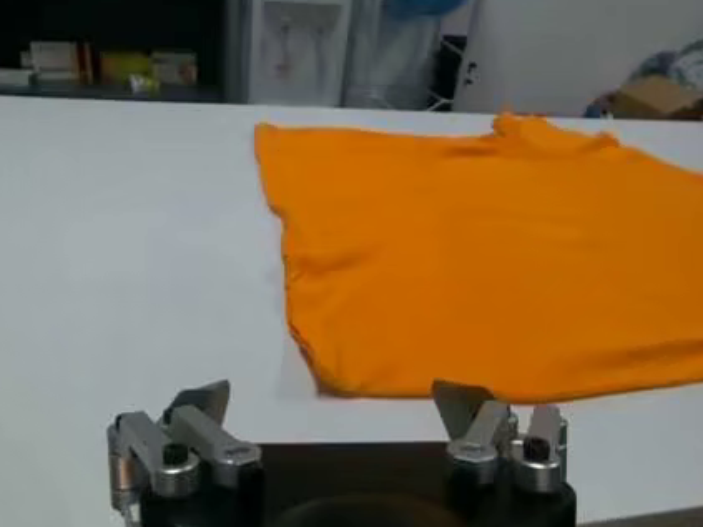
Given point (702, 270) and point (175, 92), the farther one from the lens is point (175, 92).
The distance from the camera to point (675, 108) comes out to 214 cm.
In this photo, of point (175, 73) and point (540, 240), the one closer to the camera is point (540, 240).
The image puts point (363, 323) at a depth of 38 cm.
The camera sees point (662, 328) at a depth of 43 cm.
